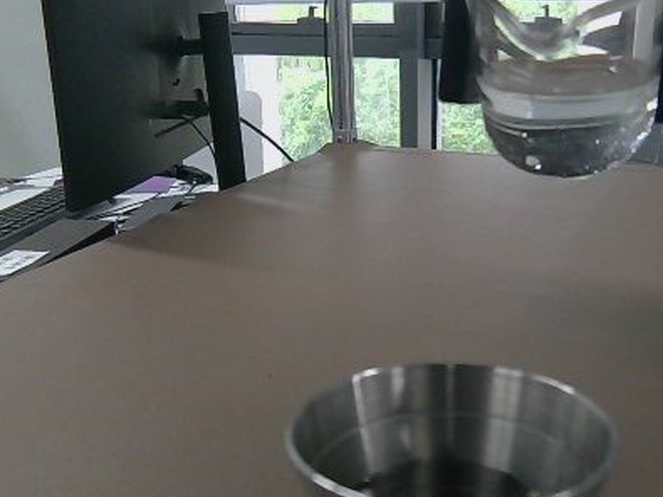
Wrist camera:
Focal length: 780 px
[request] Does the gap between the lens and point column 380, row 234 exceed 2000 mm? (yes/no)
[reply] no
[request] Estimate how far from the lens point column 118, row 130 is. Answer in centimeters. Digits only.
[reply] 96.8
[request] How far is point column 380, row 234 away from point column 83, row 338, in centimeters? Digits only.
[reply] 36.0
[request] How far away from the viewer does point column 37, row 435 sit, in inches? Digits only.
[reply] 20.2
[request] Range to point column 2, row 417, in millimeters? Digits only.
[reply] 540
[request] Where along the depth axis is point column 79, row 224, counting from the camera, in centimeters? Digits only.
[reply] 110.1
